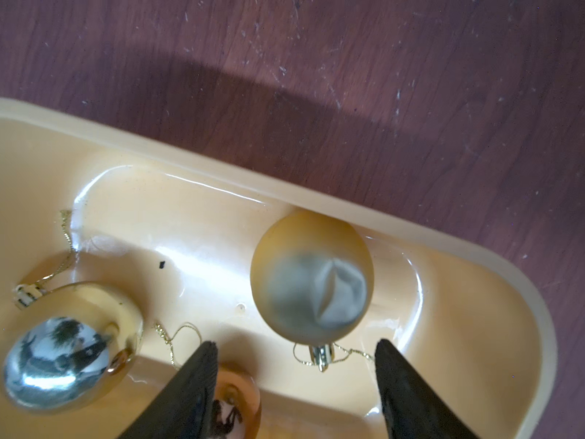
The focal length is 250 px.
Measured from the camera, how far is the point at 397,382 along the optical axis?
0.076 meters

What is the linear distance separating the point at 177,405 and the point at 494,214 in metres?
0.174

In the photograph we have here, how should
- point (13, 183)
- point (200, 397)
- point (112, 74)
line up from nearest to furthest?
1. point (200, 397)
2. point (13, 183)
3. point (112, 74)

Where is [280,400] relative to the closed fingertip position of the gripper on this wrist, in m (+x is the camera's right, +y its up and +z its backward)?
(-0.010, -0.062, -0.069)

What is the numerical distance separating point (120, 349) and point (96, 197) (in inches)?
3.05

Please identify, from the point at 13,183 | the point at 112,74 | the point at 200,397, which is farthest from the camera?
the point at 112,74

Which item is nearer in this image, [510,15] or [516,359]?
[516,359]

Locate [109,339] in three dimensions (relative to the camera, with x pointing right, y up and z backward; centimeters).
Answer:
(-8.8, -5.4, -12.2)

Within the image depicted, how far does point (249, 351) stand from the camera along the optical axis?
16.0 cm

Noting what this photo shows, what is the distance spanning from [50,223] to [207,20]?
0.129 meters

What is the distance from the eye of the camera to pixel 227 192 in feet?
0.462

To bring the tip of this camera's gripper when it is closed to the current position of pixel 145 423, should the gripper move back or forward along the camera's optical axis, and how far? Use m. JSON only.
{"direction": "back", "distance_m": 0.034}

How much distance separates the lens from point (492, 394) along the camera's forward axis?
0.105 meters

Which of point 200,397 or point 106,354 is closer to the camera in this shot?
point 200,397

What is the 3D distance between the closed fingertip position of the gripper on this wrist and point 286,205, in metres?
0.073

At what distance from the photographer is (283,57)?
0.129 meters

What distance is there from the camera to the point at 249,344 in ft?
0.521

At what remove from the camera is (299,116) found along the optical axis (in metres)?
0.134

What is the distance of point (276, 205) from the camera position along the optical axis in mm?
141

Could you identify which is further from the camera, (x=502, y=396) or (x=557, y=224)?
(x=557, y=224)

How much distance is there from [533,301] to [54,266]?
22.5 cm

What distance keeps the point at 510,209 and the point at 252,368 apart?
183mm

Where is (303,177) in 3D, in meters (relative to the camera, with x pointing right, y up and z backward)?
(0.006, 0.023, -0.140)

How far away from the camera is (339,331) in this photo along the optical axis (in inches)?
4.12

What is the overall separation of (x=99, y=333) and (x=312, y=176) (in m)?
0.128

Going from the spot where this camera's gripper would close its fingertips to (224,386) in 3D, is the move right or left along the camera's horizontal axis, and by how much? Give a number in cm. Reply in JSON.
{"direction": "left", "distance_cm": 4.0}

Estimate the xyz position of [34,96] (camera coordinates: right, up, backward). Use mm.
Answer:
(-139, 62, -135)
